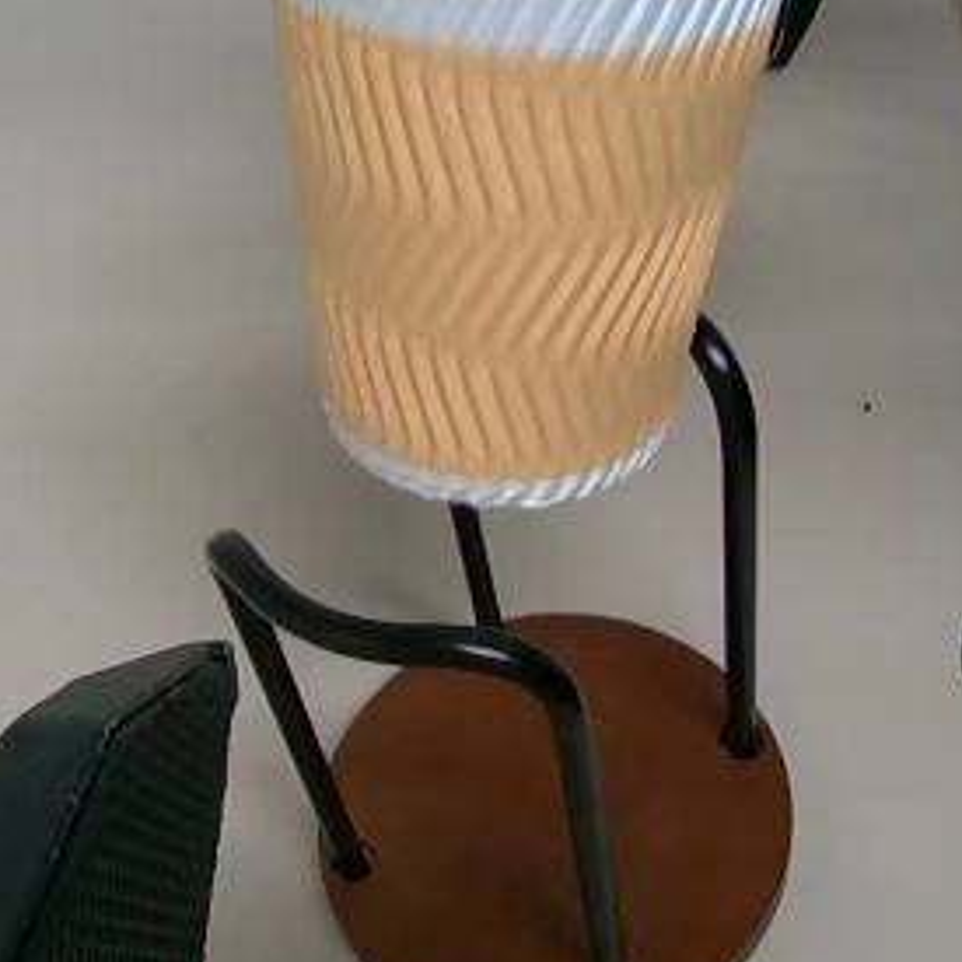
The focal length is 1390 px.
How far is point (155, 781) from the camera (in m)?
0.085
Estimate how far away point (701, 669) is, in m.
0.306
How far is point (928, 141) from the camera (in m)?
0.430
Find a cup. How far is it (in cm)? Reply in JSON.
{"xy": [526, 8], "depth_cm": 17.0}
